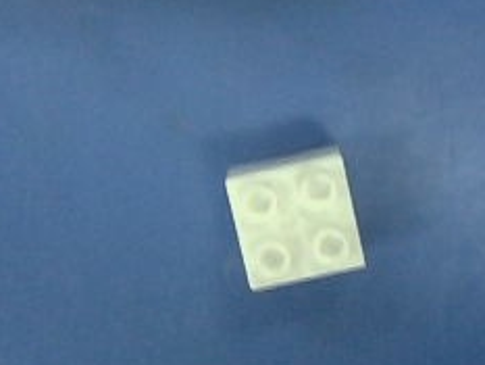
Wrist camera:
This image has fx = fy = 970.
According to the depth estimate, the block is 256 millimetres from the camera.
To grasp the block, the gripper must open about 31 millimetres.
